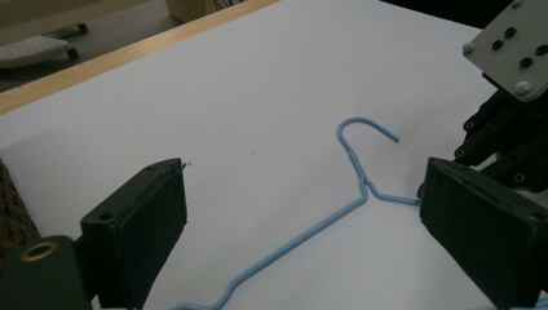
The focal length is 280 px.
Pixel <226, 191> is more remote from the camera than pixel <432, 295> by 2.3 inches.
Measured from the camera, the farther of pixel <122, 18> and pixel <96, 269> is pixel <122, 18>.
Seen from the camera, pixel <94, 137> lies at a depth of 11.8 inches.
